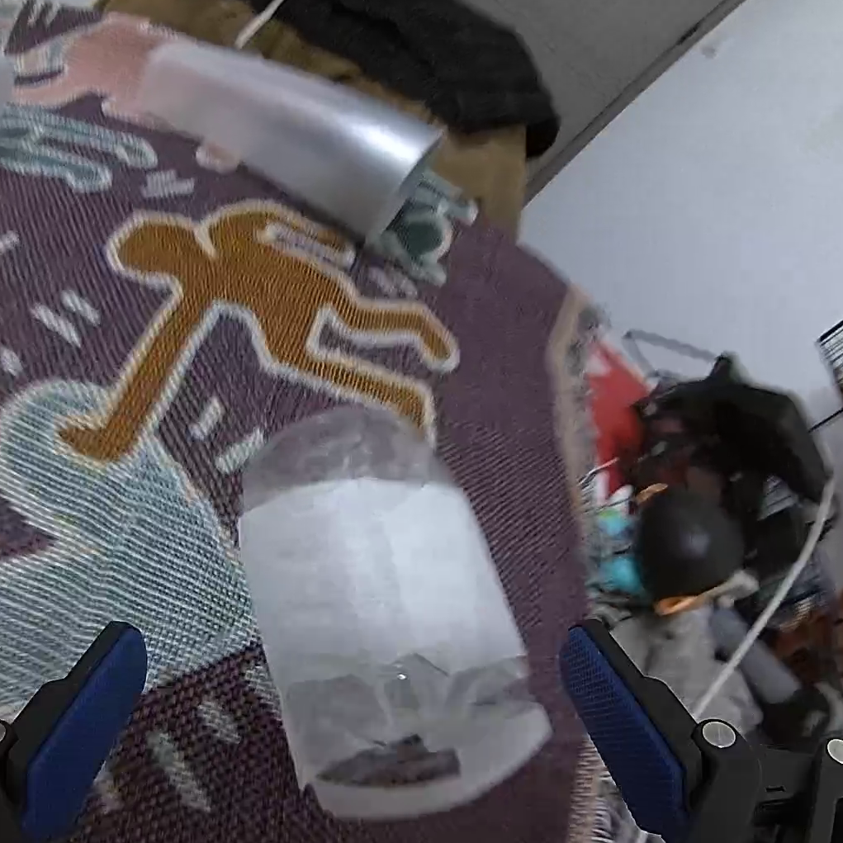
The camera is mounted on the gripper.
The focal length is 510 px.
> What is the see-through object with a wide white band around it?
A clear plastic cup or container
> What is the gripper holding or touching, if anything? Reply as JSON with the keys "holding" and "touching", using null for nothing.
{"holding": null, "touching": null}
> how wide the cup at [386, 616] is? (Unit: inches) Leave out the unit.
2.6
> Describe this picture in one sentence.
A gripper with blue pads is open above a purple woven cloth patterned with human figures, on which lie a clear plastic container with a white band and a silvery cylinder, with a pile of clutter by a pale wall to the right.
